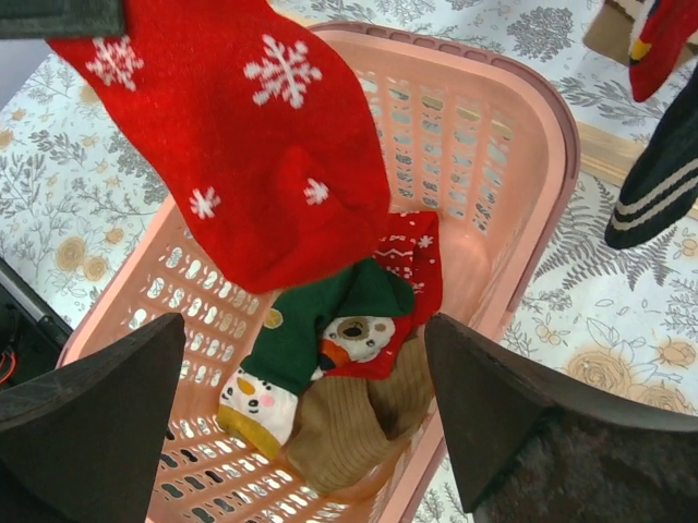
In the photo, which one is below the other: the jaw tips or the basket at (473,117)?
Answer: the jaw tips
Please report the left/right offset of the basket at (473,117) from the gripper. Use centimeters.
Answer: 9.7 to the right
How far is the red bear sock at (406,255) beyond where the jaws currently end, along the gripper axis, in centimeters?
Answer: 14.9
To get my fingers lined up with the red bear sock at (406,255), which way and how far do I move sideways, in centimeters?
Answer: 7.4 to the right
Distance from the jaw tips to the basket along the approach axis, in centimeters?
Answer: 15.8
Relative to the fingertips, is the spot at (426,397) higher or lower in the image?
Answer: lower
